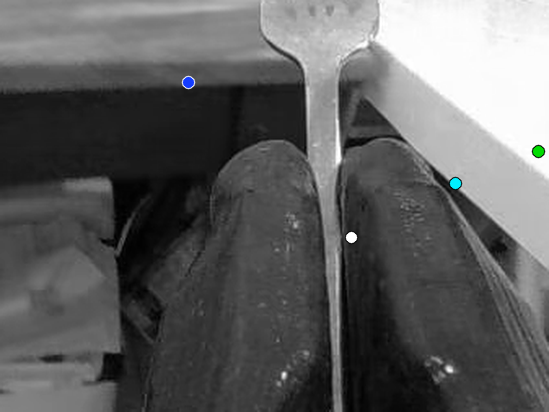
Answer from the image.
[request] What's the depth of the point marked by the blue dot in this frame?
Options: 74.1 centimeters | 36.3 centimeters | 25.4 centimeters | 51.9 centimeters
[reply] 36.3 centimeters
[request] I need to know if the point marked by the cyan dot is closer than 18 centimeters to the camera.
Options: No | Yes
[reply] No
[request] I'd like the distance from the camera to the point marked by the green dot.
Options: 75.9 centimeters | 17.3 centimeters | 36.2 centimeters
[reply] 36.2 centimeters
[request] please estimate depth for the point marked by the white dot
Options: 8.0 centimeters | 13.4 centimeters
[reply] 8.0 centimeters
